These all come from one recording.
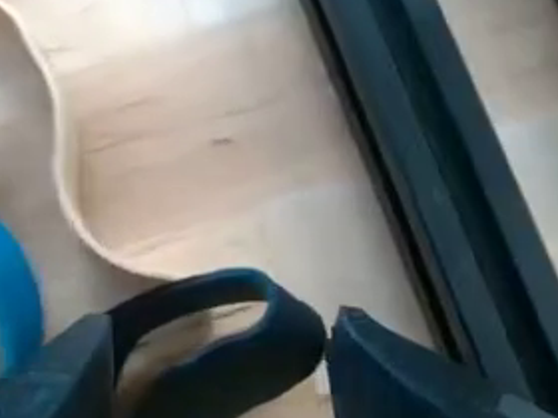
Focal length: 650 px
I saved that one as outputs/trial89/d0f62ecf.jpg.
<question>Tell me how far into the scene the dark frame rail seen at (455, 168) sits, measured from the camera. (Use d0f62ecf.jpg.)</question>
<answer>~13.8 cm.</answer>
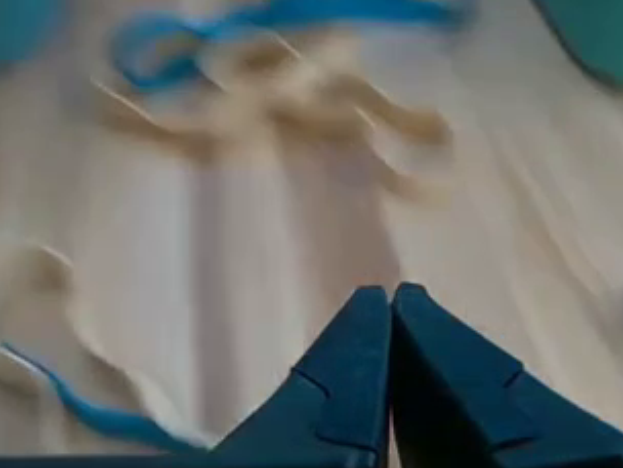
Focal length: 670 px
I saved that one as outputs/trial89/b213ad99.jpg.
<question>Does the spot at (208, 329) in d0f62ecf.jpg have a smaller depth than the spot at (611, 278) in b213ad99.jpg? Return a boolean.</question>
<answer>True</answer>
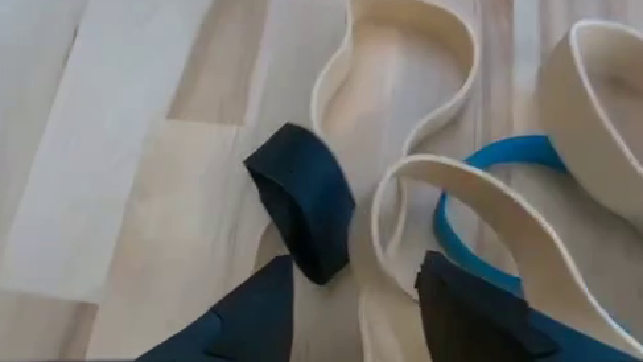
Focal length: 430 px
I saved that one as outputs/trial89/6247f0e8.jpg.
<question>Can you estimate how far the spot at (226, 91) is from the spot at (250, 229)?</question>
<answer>~5.5 cm.</answer>
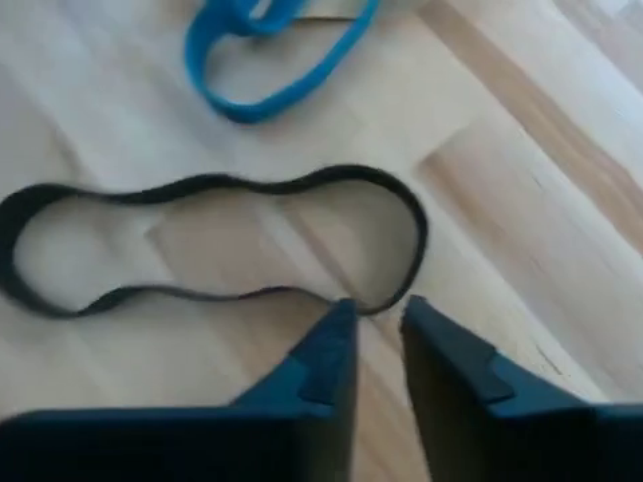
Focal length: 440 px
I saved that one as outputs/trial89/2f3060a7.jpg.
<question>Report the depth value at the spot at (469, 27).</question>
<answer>~16.6 cm.</answer>
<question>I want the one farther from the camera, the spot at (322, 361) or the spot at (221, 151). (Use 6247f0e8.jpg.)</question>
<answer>The spot at (221, 151).</answer>
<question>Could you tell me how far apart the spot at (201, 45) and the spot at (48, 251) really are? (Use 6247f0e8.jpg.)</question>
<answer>~9.6 cm.</answer>
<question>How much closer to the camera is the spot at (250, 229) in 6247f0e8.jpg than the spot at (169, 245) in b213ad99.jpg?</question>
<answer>14.6 cm.</answer>
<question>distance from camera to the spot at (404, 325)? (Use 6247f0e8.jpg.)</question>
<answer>~12.6 cm.</answer>
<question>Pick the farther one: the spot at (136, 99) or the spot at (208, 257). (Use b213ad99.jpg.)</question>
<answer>The spot at (136, 99).</answer>
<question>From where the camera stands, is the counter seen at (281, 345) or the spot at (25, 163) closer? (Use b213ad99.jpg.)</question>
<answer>The counter seen at (281, 345).</answer>
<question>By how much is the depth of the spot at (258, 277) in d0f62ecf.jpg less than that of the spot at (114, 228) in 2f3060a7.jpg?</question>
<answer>4.1 cm.</answer>
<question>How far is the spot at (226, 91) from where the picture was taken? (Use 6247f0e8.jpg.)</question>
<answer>~16.3 cm.</answer>
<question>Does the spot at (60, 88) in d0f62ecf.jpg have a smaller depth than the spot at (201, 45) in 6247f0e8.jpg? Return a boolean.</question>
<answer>True</answer>
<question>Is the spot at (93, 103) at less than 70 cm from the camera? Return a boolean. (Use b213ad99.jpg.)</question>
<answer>True</answer>
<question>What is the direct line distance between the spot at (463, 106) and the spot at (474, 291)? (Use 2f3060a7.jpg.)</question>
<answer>~6.9 cm.</answer>
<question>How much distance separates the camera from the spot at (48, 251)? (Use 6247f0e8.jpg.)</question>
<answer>~15.1 cm.</answer>
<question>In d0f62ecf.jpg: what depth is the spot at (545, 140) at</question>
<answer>~15.1 cm.</answer>
